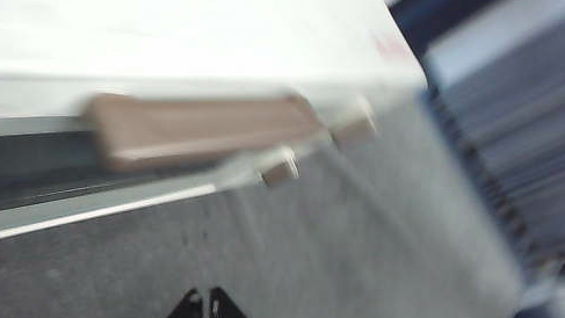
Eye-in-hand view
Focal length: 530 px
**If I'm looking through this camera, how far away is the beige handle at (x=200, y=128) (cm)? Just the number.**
20.9

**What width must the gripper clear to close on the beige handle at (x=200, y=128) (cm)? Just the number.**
2.6

